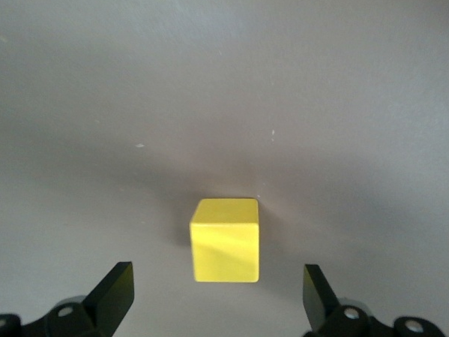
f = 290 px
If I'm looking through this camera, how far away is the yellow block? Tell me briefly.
0.212 metres or so.

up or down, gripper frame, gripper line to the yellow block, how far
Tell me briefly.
Moving 0.012 metres up aligns it.

